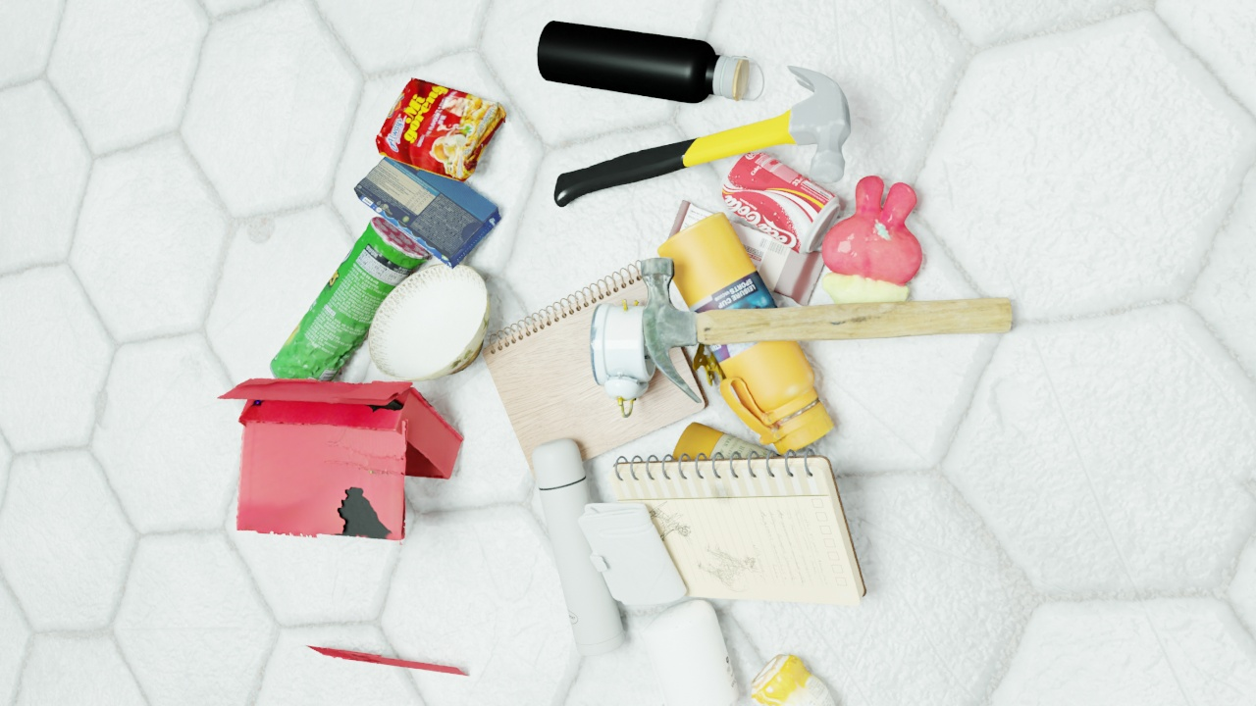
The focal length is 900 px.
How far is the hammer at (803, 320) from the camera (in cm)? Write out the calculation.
Opposite edges: (641, 278), (1013, 322)
Actual span parallel to the image plane ~ 33.8 cm
Span in the image = sqrt((1013 - 641)**2 + (322 - 278)**2) = 375 px
Depth = focal length * actual span / span in the image = 900 * 33.8 / 375 = 81.1 cm
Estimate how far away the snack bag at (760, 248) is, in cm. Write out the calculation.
Opposite edges: (672, 224), (817, 281)
Actual span parallel to the image plane ~ 15.5 cm
Span in the image = sqrt((817 - 672)**2 + (281 - 224)**2) = 156 px
Depth = focal length * actual span / span in the image = 900 * 15.5 / 156 = 89.4 cm
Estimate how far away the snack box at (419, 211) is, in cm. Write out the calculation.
Opposite edges: (378, 163), (480, 241)
Actual span parallel to the image plane ~ 14.3 cm
Span in the image = sqrt((480 - 378)**2 + (241 - 163)**2) = 128 px
Depth = focal length * actual span / span in the image = 900 * 14.3 / 128 = 100.5 cm
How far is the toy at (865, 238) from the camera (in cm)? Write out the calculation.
Opposite edges: (872, 175), (872, 302)
Actual span parallel to the image plane ~ 11.9 cm
Span in the image = 302 - 175 = 127 px
Depth = focal length * actual span / span in the image = 900 * 11.9 / 127 = 84.3 cm
